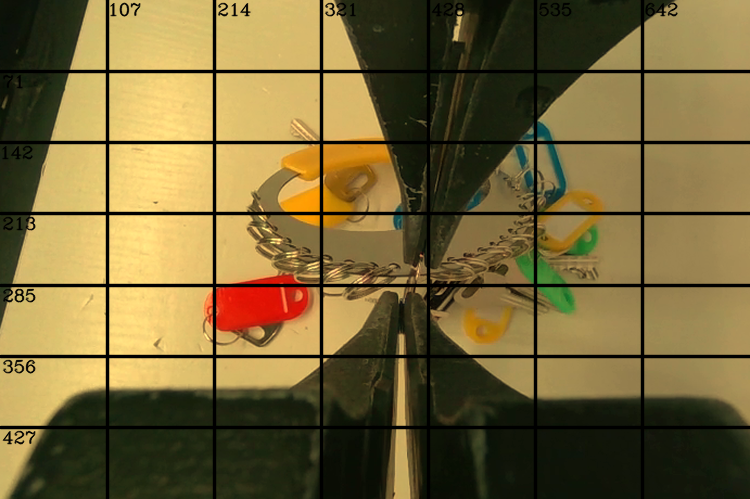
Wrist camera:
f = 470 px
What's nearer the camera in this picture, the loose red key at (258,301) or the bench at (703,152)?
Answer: The loose red key.
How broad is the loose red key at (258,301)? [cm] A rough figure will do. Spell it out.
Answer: Two centimetres.
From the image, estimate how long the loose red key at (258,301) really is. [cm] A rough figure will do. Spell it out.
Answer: Five centimetres.
